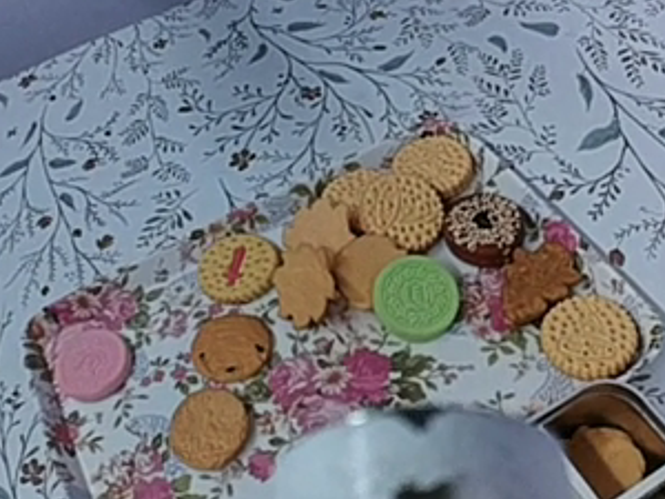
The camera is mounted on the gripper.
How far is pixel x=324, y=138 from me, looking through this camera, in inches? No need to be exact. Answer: 19 inches
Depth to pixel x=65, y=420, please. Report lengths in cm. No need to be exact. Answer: 38 centimetres
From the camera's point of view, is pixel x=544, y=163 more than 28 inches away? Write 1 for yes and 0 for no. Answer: 0
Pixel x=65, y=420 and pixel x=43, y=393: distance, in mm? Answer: 18 millimetres
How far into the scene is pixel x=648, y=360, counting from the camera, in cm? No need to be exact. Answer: 34 centimetres
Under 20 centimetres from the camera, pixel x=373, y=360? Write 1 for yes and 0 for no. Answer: 0
